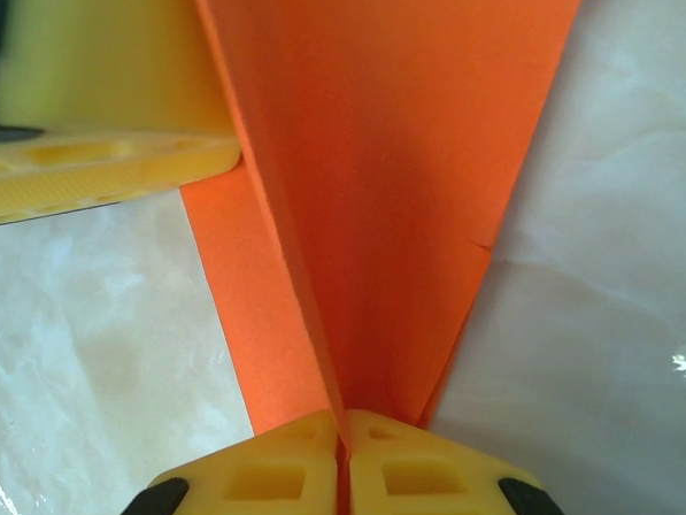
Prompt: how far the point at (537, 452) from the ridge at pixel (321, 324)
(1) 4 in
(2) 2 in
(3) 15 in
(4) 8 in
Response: 2

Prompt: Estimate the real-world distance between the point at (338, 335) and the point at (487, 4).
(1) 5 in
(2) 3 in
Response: 2

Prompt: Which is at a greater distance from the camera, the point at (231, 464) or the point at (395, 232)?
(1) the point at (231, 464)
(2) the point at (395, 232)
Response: 2

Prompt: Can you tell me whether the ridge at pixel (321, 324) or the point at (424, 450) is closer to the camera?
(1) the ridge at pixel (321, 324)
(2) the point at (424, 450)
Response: 2

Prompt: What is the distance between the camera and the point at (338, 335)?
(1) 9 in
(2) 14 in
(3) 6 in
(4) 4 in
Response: 4

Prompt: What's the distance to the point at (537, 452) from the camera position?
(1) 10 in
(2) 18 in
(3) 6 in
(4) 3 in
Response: 4

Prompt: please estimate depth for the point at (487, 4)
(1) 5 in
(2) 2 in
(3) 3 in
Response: 3

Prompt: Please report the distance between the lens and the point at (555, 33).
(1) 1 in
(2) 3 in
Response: 2

